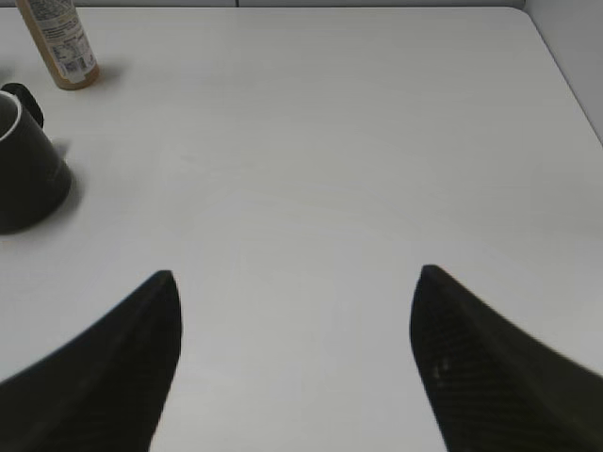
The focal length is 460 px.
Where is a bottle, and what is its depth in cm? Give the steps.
Position in the image: (53, 23)
Edges: (39, 49), (82, 28)
Span in the image = √((82 − 39)² + (49 − 28)²) = 48 px
Physical span ≈ 5.0 cm
Depth = focal length × physical span / span in the image = 460 × 5.0 / 48 = 47.9 cm
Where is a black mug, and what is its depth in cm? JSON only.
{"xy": [34, 174], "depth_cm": 37.4}
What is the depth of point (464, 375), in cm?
9.1
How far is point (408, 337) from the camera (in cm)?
33.5
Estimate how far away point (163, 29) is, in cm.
59.5
